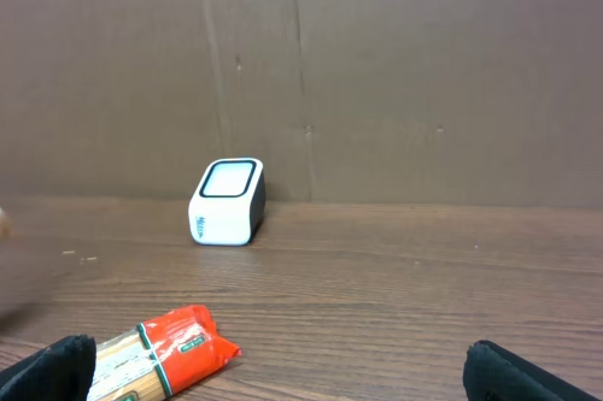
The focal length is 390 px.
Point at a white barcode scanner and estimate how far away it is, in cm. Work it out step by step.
Location: (228, 198)
Opposite edges: (191, 201), (264, 201)
Size in the image = 264 − 191 = 73 px
Real size ≈ 10.6 cm
Distance = focal length × real size / size in the image = 390 × 10.6 / 73 = 56.6 cm
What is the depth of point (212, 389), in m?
0.32
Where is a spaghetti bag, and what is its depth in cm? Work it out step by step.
Location: (171, 351)
Opposite edges: (127, 332), (164, 398)
Size in the image = √((164 − 127)² + (398 − 332)²) = 76 px
Real size ≈ 6.5 cm
Distance = focal length × real size / size in the image = 390 × 6.5 / 76 = 33.4 cm
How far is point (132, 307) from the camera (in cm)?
43.8
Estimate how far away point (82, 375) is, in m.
0.09
